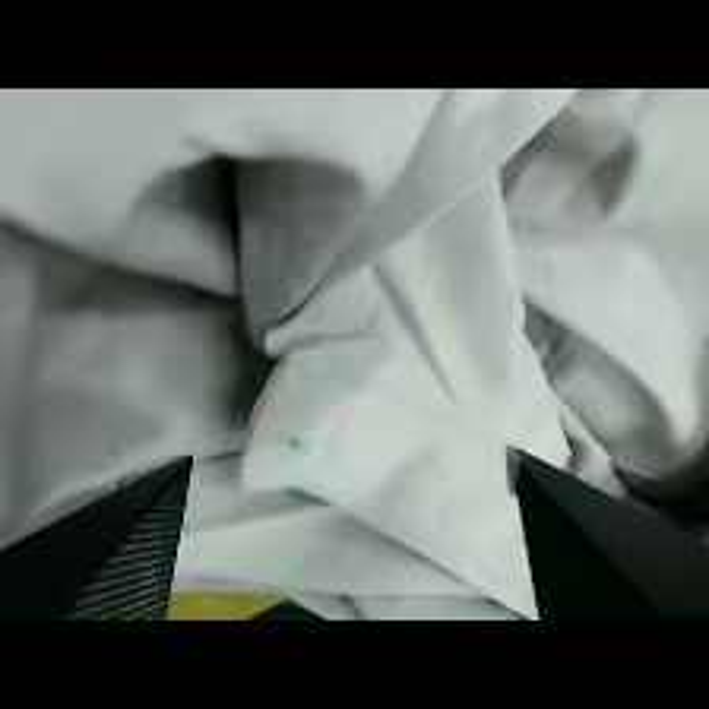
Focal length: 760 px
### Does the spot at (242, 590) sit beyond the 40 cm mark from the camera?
no

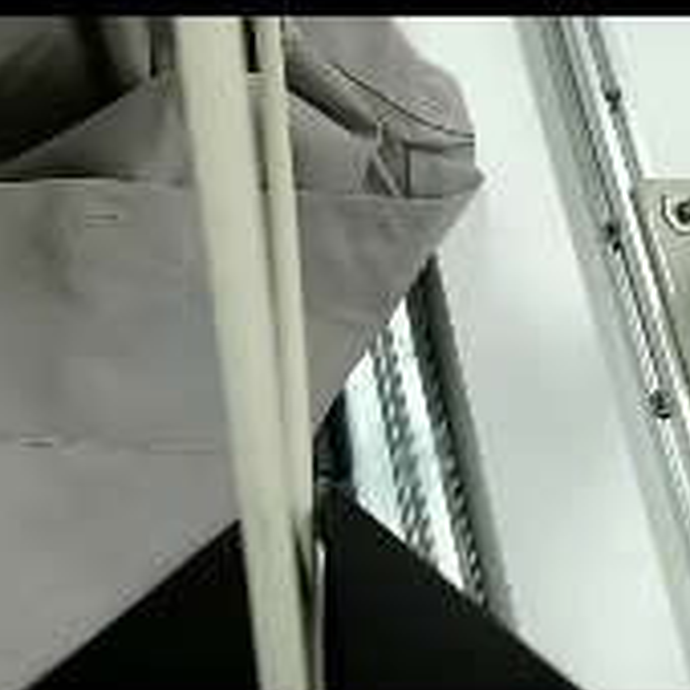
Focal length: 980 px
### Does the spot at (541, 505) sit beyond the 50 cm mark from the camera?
no

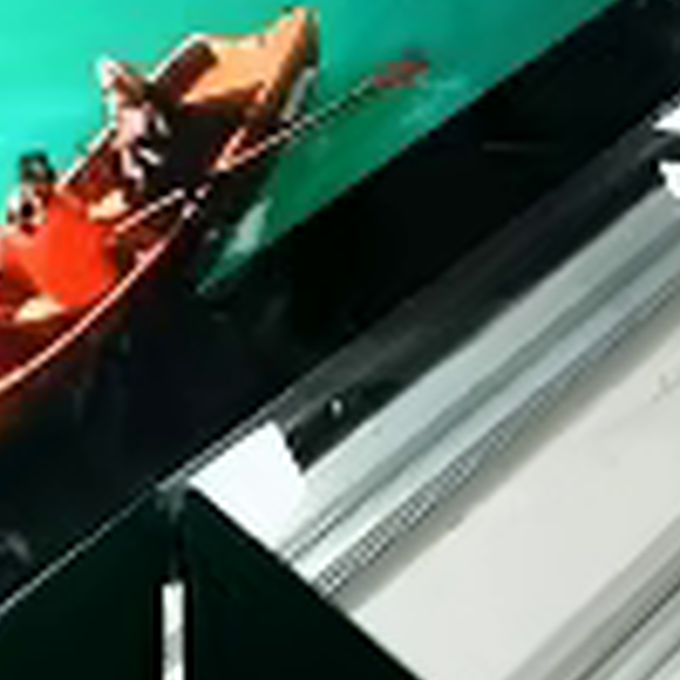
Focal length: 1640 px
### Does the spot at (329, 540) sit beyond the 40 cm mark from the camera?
yes

